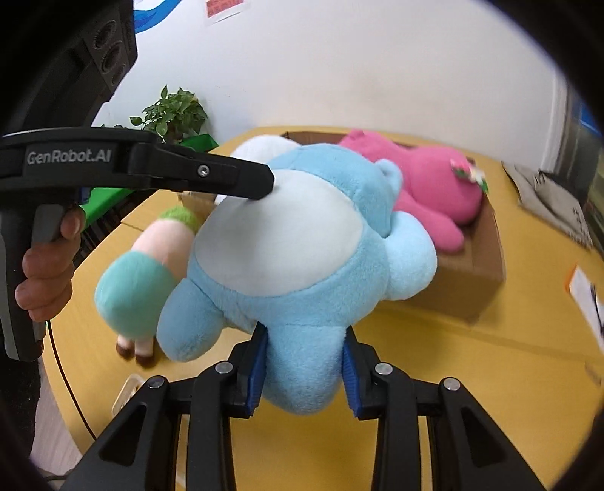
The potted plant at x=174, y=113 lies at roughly 93.1 cm from the camera.
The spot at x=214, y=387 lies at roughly 6.6 cm from the camera.
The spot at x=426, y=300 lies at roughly 25.4 cm from the camera.
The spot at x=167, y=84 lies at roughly 94.5 cm from the camera.
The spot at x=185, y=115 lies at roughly 95.4 cm from the camera.
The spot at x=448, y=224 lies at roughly 30.9 cm from the camera.
